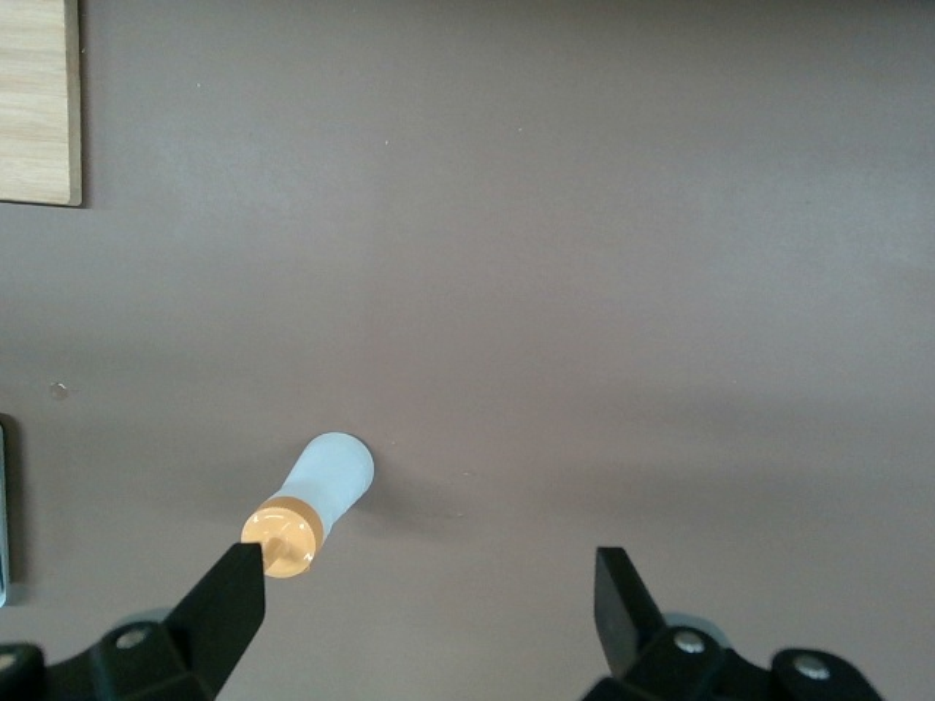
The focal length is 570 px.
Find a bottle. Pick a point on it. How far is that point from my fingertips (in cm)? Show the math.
Where the fingertips would meet: at (433, 558), depth ~ 16.4 cm
Bottle: at (332, 473), depth ~ 46.1 cm
Forward = object depth - fingertip depth = 46.1 - 16.4 = 29.7 cm
Right of the fingertips ~ -10.2 cm
Down from the fingertips ~ 3.9 cm
Total distance = sqrt(forward**2 + right**2 + down**2) = sqrt(29.7**2 + (-10.2)**2 + 3.9**2) = 31.6 cm
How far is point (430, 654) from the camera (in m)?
0.568
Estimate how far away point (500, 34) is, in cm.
47.7
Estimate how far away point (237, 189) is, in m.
0.506
